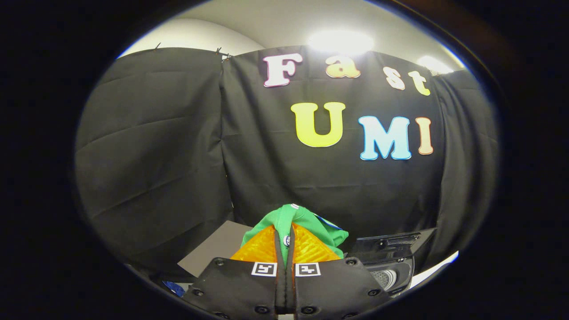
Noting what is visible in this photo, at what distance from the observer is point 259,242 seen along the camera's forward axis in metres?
0.096

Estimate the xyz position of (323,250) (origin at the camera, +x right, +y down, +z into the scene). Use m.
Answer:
(0.025, 0.068, 0.085)

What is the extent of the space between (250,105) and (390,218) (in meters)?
1.381

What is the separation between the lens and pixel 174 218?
1.994ft

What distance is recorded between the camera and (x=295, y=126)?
2.839 ft

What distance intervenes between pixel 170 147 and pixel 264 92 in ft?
2.246

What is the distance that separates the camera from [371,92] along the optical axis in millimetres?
711

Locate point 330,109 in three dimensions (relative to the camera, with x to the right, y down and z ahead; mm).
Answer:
(258, -407, 815)

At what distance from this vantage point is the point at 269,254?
0.081m

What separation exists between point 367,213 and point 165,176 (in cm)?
129.4

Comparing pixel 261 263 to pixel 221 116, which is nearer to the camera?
pixel 261 263

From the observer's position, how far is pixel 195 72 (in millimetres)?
593

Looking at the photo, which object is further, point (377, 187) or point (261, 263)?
point (377, 187)

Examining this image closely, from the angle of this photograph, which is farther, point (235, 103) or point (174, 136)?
point (235, 103)

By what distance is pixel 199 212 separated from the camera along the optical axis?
2.510 feet

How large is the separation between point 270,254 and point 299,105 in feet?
2.976

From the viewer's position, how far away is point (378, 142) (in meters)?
0.776

